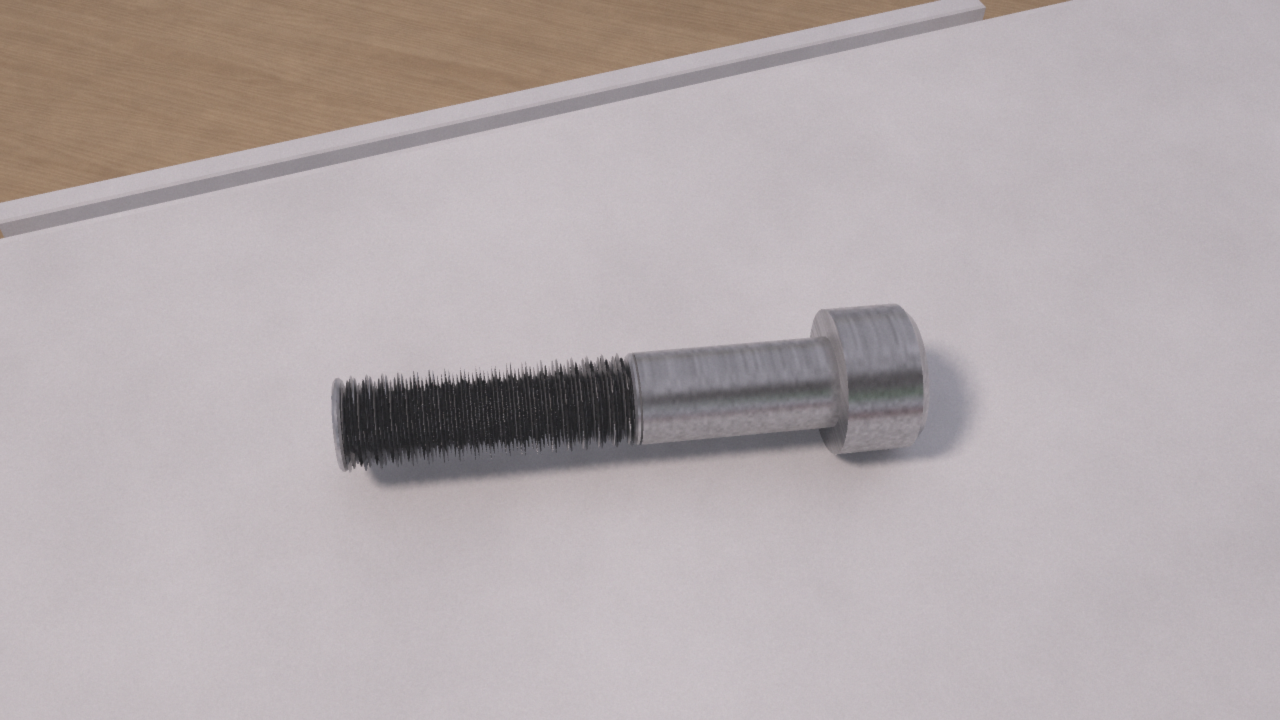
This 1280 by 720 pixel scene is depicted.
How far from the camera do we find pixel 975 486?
0.285m

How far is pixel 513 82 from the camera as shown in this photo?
268.4 cm

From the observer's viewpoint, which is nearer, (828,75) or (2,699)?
(2,699)

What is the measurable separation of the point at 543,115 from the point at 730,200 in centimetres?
24.4

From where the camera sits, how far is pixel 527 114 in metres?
0.566

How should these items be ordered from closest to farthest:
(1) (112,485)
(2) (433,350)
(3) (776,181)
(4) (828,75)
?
(1) (112,485)
(2) (433,350)
(3) (776,181)
(4) (828,75)

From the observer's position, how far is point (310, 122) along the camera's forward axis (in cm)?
257.7

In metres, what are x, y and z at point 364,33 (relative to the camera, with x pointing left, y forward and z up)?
(0.575, 2.777, 0.681)

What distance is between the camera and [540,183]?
34.6cm

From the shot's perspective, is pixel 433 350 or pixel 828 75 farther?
pixel 828 75

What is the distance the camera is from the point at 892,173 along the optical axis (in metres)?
0.353

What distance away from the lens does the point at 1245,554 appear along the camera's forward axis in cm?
27.6

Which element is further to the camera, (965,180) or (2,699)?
(965,180)

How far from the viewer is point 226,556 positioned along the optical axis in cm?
26.7

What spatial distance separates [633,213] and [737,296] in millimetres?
38

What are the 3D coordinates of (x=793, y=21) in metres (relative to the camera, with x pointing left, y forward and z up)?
(-0.330, 2.860, 0.728)

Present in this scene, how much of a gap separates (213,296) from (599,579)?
0.120 m

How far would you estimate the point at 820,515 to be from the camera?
0.915 feet

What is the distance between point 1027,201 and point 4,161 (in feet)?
8.208

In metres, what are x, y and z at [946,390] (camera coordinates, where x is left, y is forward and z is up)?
(-0.070, 0.303, -0.007)

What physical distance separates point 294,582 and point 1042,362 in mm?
174

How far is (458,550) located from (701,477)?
0.054 m

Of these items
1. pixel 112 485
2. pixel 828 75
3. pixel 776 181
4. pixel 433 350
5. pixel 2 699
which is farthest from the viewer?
pixel 828 75
